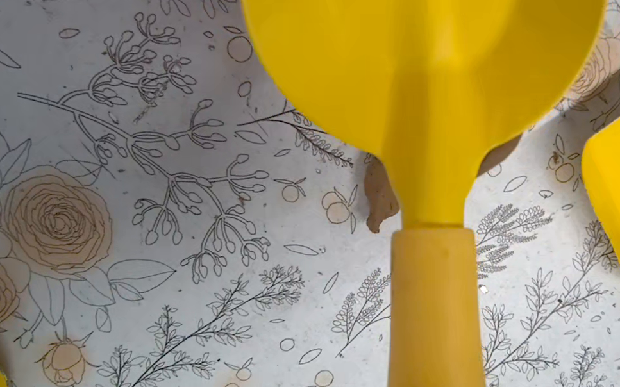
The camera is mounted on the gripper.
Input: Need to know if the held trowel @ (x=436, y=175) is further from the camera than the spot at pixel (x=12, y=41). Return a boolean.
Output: False
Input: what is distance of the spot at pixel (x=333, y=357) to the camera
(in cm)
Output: 19.9
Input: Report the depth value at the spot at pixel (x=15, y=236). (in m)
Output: 0.209
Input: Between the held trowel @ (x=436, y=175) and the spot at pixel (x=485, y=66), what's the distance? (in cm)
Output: 2.4
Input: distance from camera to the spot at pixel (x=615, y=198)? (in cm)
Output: 15.8
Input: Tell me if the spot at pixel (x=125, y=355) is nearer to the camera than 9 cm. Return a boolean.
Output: False
